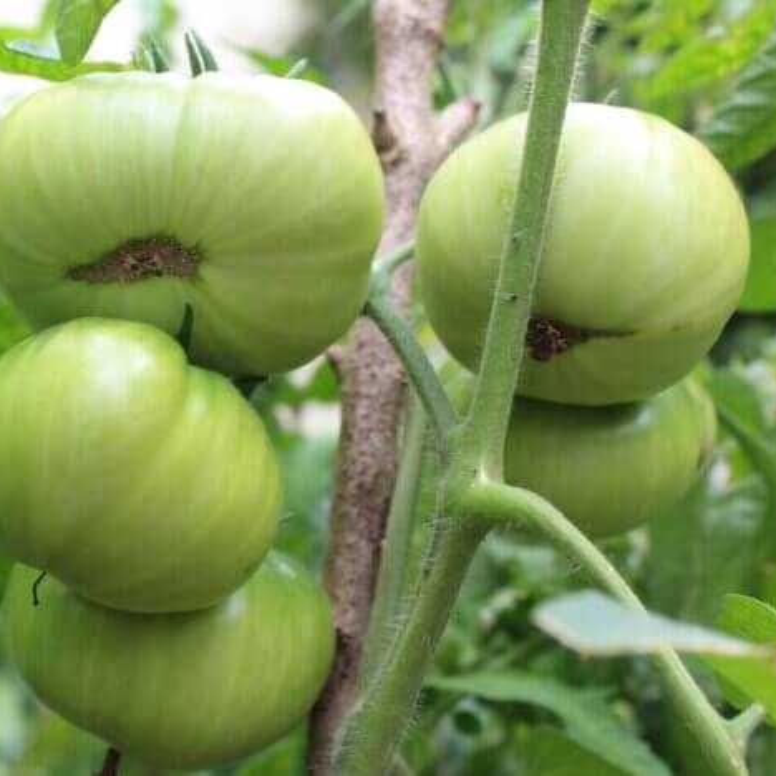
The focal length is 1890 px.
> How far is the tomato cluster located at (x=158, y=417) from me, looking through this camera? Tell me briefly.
38.8 centimeters, roughly.
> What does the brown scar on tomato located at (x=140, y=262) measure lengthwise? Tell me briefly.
Estimated 2.9 centimeters.
